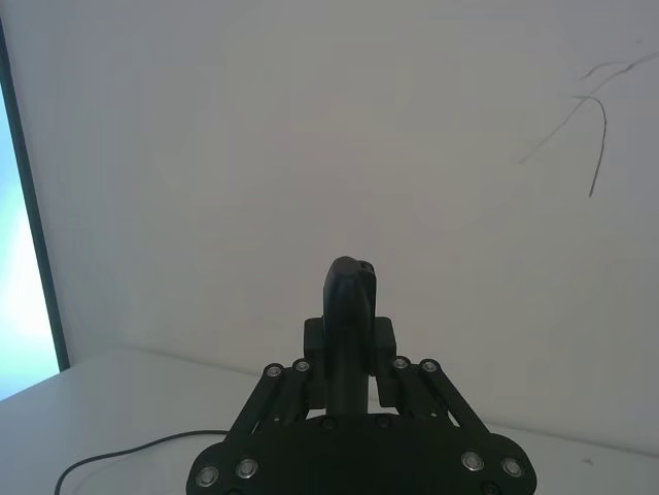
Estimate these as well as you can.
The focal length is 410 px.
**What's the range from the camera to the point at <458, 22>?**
44.6 cm

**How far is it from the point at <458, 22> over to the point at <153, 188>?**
52.0 cm

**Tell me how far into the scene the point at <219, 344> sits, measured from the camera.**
72.3 cm

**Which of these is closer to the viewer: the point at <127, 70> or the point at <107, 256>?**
The point at <127, 70>

